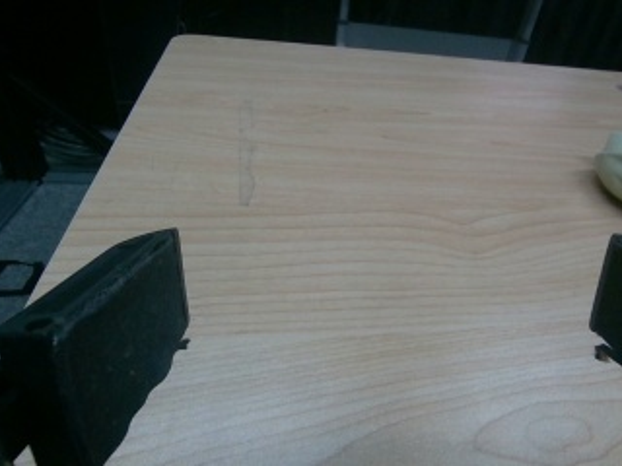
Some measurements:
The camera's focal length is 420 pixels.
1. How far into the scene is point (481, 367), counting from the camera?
Its depth is about 156 mm.
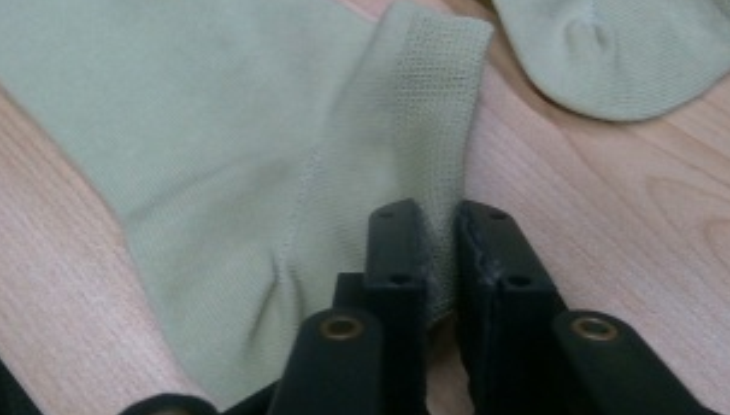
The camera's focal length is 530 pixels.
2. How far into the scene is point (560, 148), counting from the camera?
Its depth is about 123 mm.
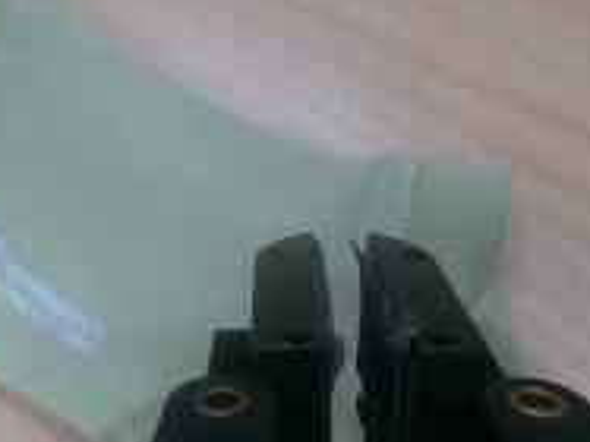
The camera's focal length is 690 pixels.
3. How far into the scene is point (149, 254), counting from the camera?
Its depth is about 134 mm.
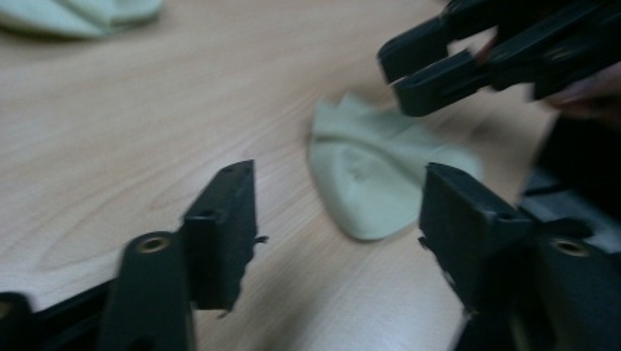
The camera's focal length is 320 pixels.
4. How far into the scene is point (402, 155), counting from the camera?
Its depth is about 182 mm.
